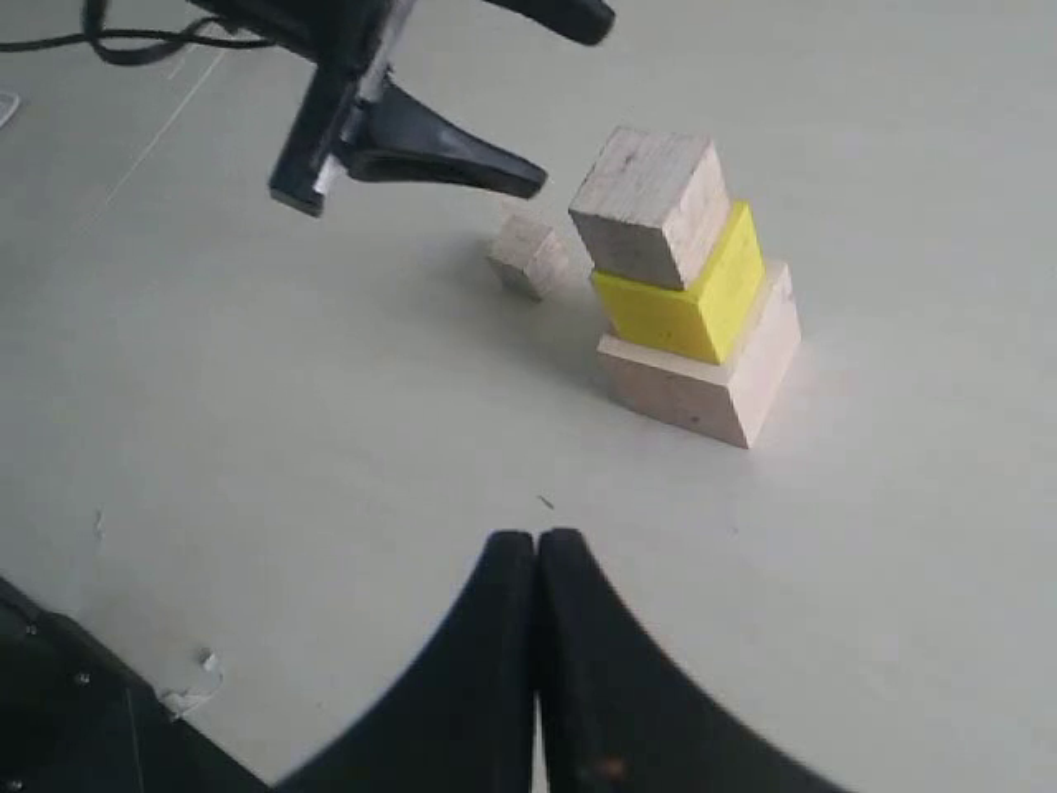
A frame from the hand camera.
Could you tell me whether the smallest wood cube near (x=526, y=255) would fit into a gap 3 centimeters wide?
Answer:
no
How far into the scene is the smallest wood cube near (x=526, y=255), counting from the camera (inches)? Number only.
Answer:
22.5
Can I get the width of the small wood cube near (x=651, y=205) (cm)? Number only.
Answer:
7.1
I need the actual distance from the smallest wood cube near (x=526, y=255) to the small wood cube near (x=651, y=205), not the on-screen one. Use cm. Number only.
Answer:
23.1
